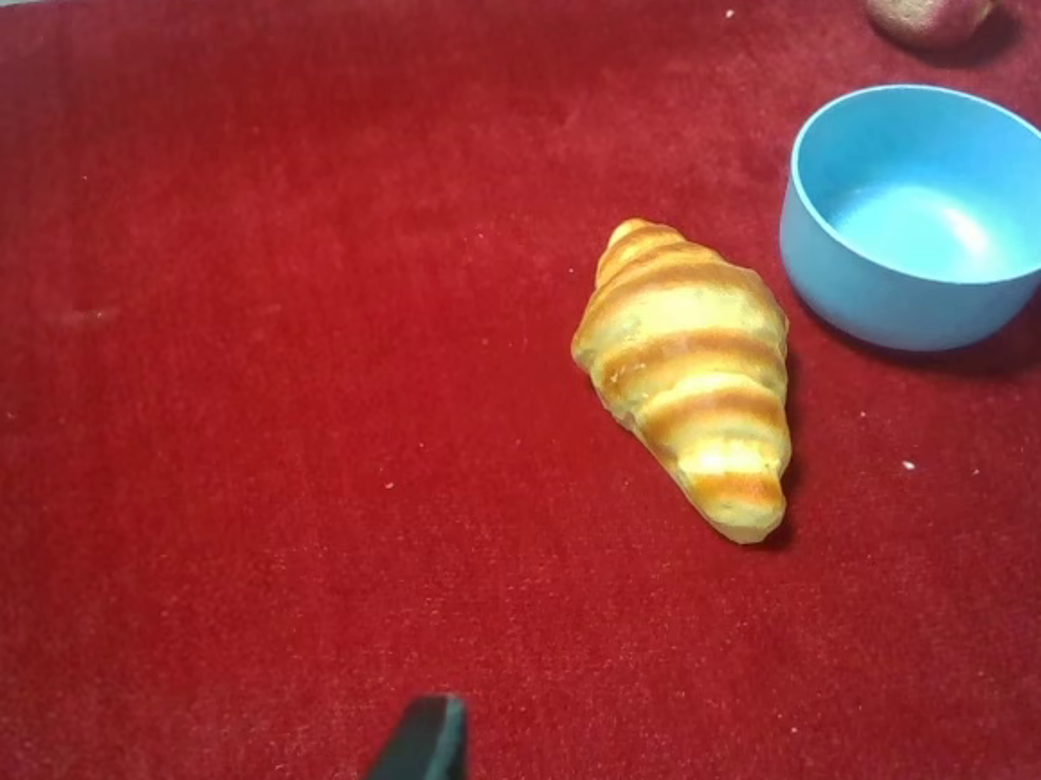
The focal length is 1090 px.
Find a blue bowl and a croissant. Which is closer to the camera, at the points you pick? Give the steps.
Blue bowl: pixel (928, 215), depth ≈ 46.0 cm
Croissant: pixel (688, 377), depth ≈ 37.8 cm
Comparison: 37.8 < 46.0
Closer: croissant
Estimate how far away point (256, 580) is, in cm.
36.9
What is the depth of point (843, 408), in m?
0.415
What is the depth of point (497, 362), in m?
0.424
